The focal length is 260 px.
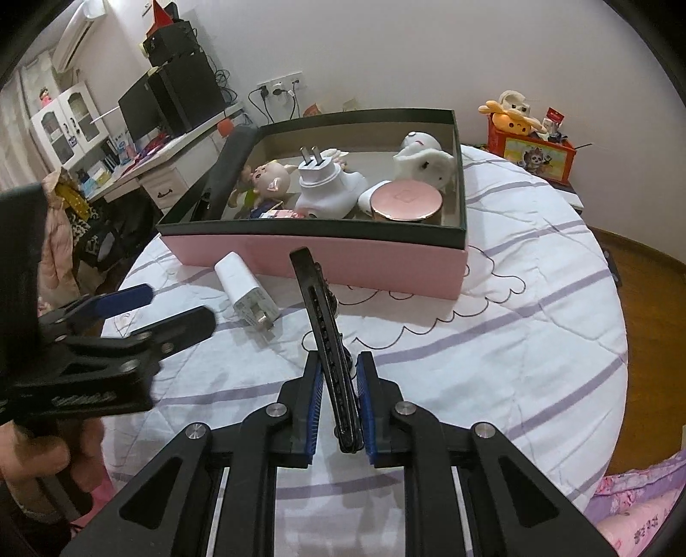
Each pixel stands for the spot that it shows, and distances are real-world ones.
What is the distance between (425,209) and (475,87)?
1042 millimetres

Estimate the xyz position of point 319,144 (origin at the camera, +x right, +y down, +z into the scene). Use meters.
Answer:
(-0.026, -0.209, 0.328)

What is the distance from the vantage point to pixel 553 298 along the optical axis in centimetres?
14.0

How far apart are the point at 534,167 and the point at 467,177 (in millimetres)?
767

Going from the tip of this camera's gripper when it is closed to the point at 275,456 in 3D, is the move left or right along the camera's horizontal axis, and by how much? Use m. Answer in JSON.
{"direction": "left", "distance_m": 0.019}

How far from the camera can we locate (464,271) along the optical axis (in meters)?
0.140

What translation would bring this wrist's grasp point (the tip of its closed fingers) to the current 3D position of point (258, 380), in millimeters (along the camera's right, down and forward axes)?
(-53, 20, 31)

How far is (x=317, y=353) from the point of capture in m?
0.113

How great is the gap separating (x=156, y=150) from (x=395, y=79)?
1.085 m

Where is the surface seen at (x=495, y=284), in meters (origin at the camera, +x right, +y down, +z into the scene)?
(0.108, -0.007, 0.159)

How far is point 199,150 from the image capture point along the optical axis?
879 mm

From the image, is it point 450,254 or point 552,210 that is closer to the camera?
point 450,254

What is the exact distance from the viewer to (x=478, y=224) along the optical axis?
195 mm

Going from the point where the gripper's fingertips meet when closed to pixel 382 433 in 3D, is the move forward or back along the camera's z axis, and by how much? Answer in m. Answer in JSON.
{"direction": "back", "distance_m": 0.058}

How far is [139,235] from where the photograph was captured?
1275mm

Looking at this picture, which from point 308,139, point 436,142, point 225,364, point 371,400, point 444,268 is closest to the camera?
point 371,400

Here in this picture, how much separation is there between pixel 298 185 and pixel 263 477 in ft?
0.962

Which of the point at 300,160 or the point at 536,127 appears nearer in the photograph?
the point at 300,160

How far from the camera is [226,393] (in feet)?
0.518

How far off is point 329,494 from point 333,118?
38.6cm

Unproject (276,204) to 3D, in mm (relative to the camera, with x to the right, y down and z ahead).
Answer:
(-61, -89, 248)

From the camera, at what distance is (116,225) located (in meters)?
1.160

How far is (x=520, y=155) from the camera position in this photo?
656 mm

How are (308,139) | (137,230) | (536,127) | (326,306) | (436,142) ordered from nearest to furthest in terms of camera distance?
(326,306) < (436,142) < (308,139) < (536,127) < (137,230)

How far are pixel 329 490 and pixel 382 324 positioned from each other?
10.5 cm

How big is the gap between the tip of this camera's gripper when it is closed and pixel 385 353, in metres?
0.035

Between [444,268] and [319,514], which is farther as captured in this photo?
[444,268]
